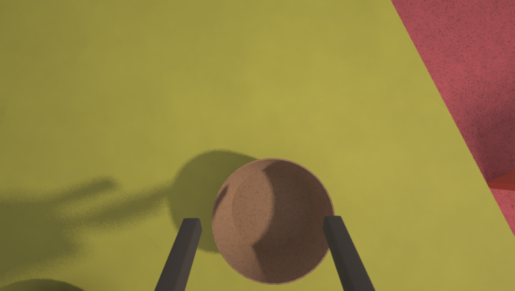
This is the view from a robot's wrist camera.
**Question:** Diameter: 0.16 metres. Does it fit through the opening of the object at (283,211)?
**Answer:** no

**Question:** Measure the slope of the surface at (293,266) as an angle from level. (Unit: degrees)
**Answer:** around 78 degrees

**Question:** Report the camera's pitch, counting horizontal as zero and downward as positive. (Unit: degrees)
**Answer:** around 85 degrees

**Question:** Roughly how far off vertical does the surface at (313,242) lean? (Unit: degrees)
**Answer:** around 15 degrees

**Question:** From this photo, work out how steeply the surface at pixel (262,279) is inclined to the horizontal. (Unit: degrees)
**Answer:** around 85 degrees

